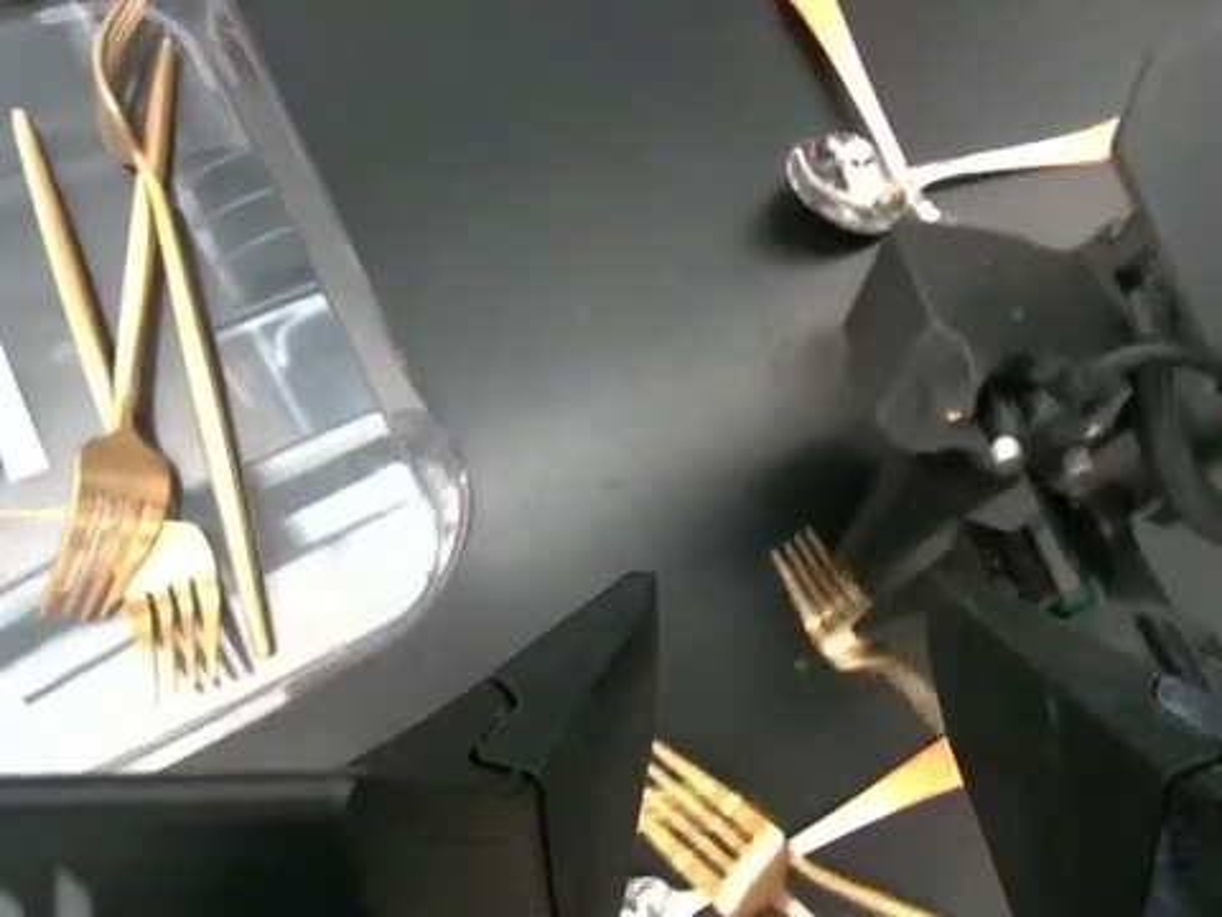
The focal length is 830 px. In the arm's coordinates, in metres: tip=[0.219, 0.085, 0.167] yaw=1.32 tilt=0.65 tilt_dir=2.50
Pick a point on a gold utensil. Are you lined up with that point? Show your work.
Gold utensil: at (823, 589)
Where the gripper would land if lowered straight down: (608, 646)
Offset right in the image: about 0.077 m
Offset up in the image: about 0.021 m
Image right, in the arm's axes = (cos(yaw), sin(yaw)) = (cos(1.32), sin(1.32)) = (0.248, 0.969)
Image up, in the arm's axes = (-sin(yaw), cos(yaw)) = (-0.969, 0.248)
Move = offset right * image right + offset up * image up = 0.077 * (0.248, 0.969) + 0.021 * (-0.969, 0.248) = (-0.001, 0.080) m
New position = tip + move = (0.219, 0.085) + (-0.001, 0.080) = (0.218, 0.165) m
Distance to move = sqrt((-0.001)^2 + 0.080^2) = 0.080 m
Lined up (within 0.02 m)? 0.080 >= 0.02, so no
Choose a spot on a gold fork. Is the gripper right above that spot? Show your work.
Gold fork: at (709, 831)
Where the gripper would land if lowered straight down: (608, 646)
Offset right in the image: about 0.035 m
Offset up in the image: about -0.058 m
Image right, in the arm's axes = (cos(yaw), sin(yaw)) = (cos(1.32), sin(1.32)) = (0.248, 0.969)
Image up, in the arm's axes = (-sin(yaw), cos(yaw)) = (-0.969, 0.248)
Move = offset right * image right + offset up * image up = 0.035 * (0.248, 0.969) + (-0.058) * (-0.969, 0.248) = (0.065, 0.020) m
New position = tip + move = (0.219, 0.085) + (0.065, 0.020) = (0.284, 0.105) m
Distance to move = sqrt(0.065^2 + 0.020^2) = 0.068 m
Lined up (within 0.02 m)? 0.068 >= 0.02, so no
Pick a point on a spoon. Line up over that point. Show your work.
Spoon: at (846, 189)
Where the gripper would land if lowered straight down: (608, 646)
Offset right in the image: about 0.080 m
Offset up in the image: about 0.165 m
Image right, in the arm's axes = (cos(yaw), sin(yaw)) = (cos(1.32), sin(1.32)) = (0.248, 0.969)
Image up, in the arm's axes = (-sin(yaw), cos(yaw)) = (-0.969, 0.248)
Move = offset right * image right + offset up * image up = 0.080 * (0.248, 0.969) + 0.165 * (-0.969, 0.248) = (-0.140, 0.118) m
New position = tip + move = (0.219, 0.085) + (-0.140, 0.118) = (0.079, 0.203) m
Distance to move = sqrt((-0.140)^2 + 0.118^2) = 0.183 m
Lined up before moving (within 0.02 m)? 0.183 >= 0.02, so no
